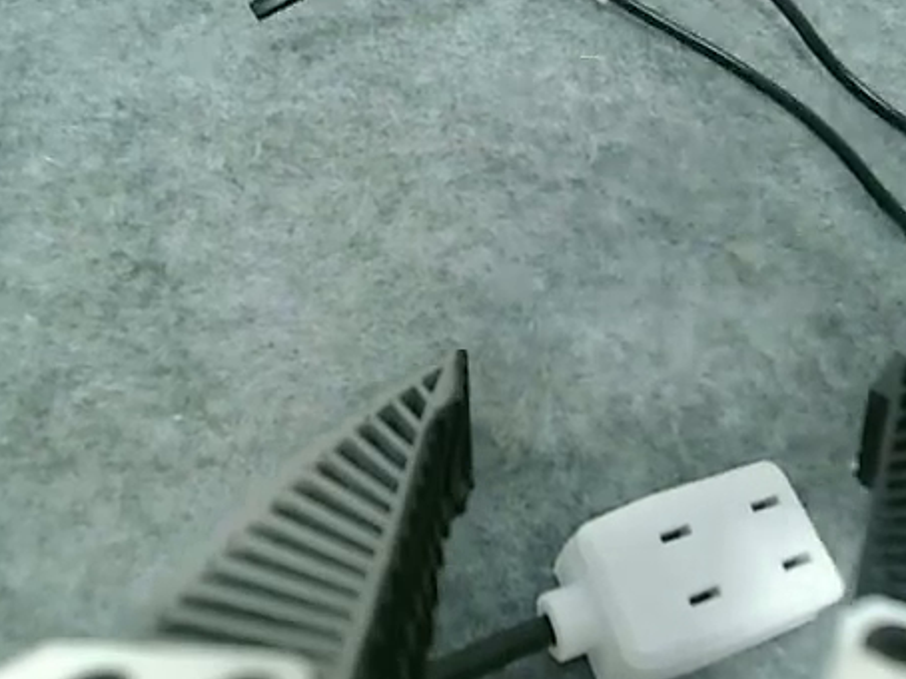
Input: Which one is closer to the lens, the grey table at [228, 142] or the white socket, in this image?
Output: the white socket
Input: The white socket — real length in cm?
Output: about 5.6 centimeters
